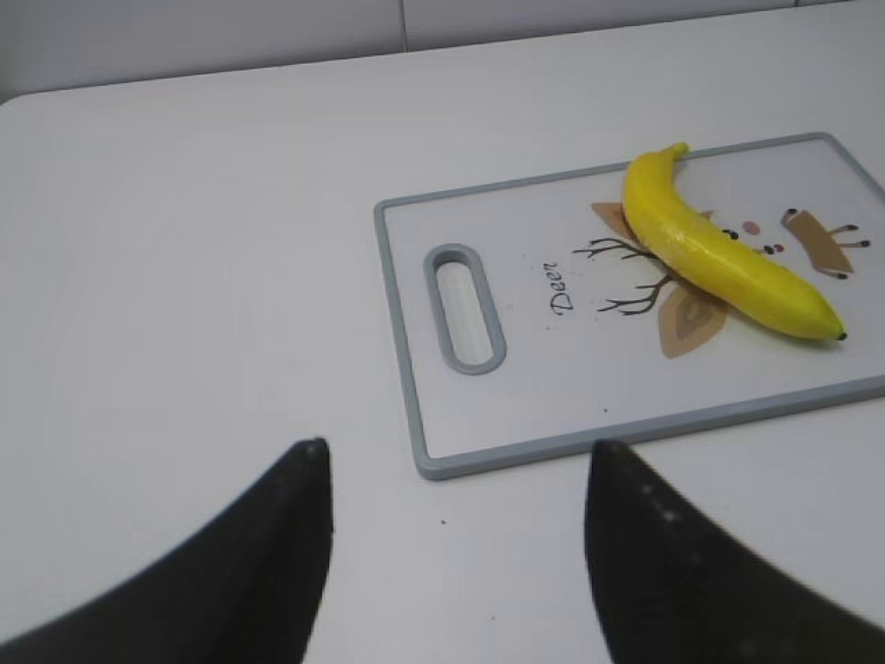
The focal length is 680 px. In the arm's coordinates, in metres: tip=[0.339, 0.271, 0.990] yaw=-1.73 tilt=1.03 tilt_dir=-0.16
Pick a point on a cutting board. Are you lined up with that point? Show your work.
Cutting board: at (548, 338)
Spot straight below the gripper: below the picture
Error right in the picture ≈ 0.062 m
Error up in the picture ≈ 0.204 m
Picture right, in the arm's axes = (cos(yaw), sin(yaw)) = (cos(-1.73), sin(-1.73)) = (-0.159, -0.987)
Picture up, in the arm's axes = (-sin(yaw), cos(yaw)) = (0.987, -0.159)
Move = error right × picture right + error up × picture up = 0.062 × (-0.159, -0.987) + 0.204 × (0.987, -0.159) = (0.191, -0.094) m
Goal = tip + move = (0.339, 0.271) + (0.191, -0.094) = (0.530, 0.177) m
Length of the move = √(0.191² + (-0.094)²) = 0.213 m
Lined up (within 0.02 m)? 0.213 ≥ 0.02, so no
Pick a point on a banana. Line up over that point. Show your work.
Banana: at (716, 263)
Spot straight below the gripper: below the picture
Error right in the picture ≈ 0.161 m
Error up in the picture ≈ 0.232 m
Picture right, in the arm's axes = (cos(yaw), sin(yaw)) = (cos(-1.73), sin(-1.73)) = (-0.159, -0.987)
Picture up, in the arm's axes = (-sin(yaw), cos(yaw)) = (0.987, -0.159)
Move = error right × picture right + error up × picture up = 0.161 × (-0.159, -0.987) + 0.232 × (0.987, -0.159) = (0.203, -0.196) m
Goal = tip + move = (0.339, 0.271) + (0.203, -0.196) = (0.542, 0.075) m
Length of the move = √(0.203² + (-0.196)²) = 0.282 m
Already lined up (within 0.02 m)? 0.282 ≥ 0.02, so no
